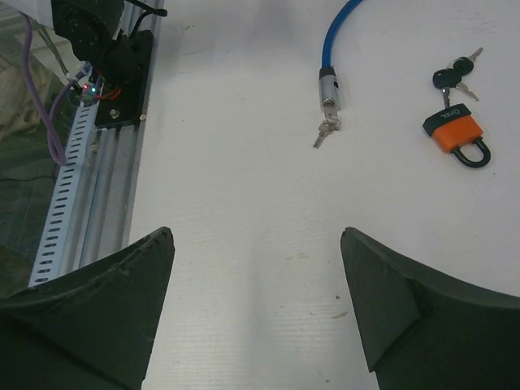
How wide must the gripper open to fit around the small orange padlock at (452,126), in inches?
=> 1.7 in
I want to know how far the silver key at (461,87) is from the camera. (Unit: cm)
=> 37.6 cm
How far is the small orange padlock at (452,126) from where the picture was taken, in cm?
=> 33.5 cm
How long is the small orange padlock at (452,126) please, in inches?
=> 2.8 in
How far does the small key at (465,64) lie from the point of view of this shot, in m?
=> 0.384 m
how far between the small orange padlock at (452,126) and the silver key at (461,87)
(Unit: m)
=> 0.078 m
